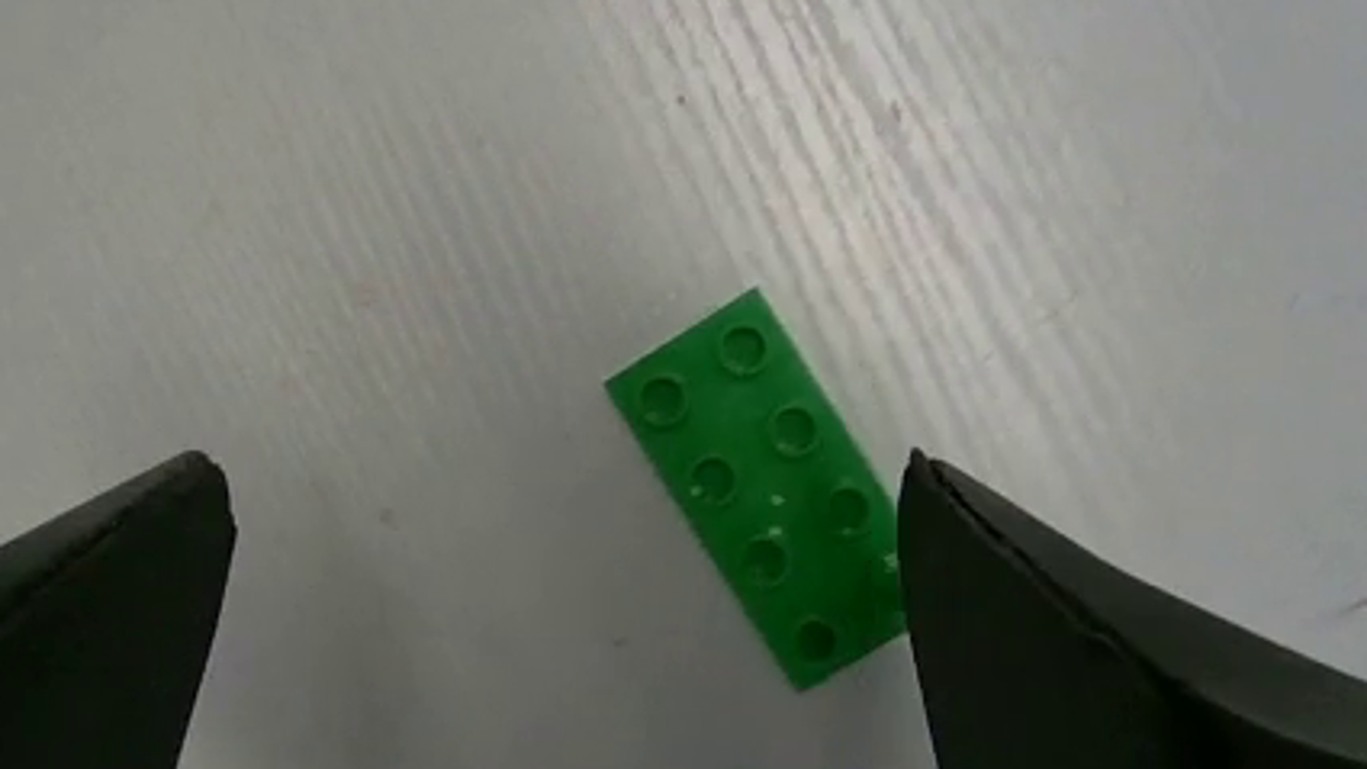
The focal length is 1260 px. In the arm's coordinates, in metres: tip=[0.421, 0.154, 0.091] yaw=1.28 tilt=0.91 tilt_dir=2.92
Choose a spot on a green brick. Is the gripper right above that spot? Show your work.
Green brick: pixel (760, 490)
Going straight down, the gripper lands at: (619, 448)
Offset right in the image ~ 0.025 m
Offset up in the image ~ -0.006 m
Image right, in the arm's axes = (cos(yaw), sin(yaw)) = (cos(1.28), sin(1.28)) = (0.287, 0.958)
Image up, in the arm's axes = (-sin(yaw), cos(yaw)) = (-0.958, 0.287)
Move = offset right * image right + offset up * image up = 0.025 * (0.287, 0.958) + (-0.006) * (-0.958, 0.287) = (0.013, 0.022) m
Goal = tip + move = (0.421, 0.154) + (0.013, 0.022) = (0.434, 0.176) m
Distance to move = sqrt(0.013**2 + 0.022**2) = 0.026 m
Lined up (within 0.02 m)? 0.026 >= 0.02, so no
